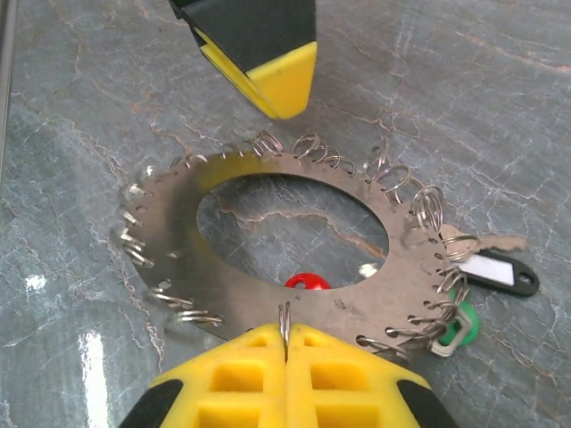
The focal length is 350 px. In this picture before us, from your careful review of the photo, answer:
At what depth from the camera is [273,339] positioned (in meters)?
0.081

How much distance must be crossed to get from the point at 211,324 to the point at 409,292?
75 mm

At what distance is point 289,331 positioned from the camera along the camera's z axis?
8.5cm

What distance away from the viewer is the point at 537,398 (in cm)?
13.7

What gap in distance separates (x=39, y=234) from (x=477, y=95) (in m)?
0.307

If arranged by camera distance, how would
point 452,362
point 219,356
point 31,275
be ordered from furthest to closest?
1. point 31,275
2. point 452,362
3. point 219,356

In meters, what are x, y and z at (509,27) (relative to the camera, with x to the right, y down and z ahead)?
(0.215, -0.179, 0.336)

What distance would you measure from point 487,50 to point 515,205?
186 millimetres

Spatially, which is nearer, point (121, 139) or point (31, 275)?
point (31, 275)

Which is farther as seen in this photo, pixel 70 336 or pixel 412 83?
pixel 412 83

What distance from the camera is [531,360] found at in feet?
0.477

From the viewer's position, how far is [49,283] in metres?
0.169

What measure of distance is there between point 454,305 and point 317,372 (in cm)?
8.2

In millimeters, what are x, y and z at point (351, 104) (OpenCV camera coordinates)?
(47, -79, 259)

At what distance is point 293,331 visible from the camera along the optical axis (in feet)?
0.278

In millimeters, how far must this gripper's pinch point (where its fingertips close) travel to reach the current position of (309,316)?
35

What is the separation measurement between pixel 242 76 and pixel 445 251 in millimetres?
124

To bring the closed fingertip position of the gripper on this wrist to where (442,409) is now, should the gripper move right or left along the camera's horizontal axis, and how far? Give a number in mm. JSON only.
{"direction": "right", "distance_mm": 24}

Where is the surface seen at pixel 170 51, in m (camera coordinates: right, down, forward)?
(-0.106, -0.143, 0.311)

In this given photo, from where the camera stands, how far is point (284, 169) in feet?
0.664

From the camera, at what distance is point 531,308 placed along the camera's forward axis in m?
0.160

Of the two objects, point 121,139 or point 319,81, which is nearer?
point 121,139

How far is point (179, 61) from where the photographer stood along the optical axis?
29.9 cm

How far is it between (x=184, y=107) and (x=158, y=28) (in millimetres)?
142

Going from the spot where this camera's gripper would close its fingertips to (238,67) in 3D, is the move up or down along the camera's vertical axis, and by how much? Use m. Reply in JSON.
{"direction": "up", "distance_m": 0.099}

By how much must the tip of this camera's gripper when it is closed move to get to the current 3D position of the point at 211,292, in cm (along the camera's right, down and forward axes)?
(-2.9, -0.6, 3.4)

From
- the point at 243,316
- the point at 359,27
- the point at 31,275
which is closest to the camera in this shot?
the point at 243,316
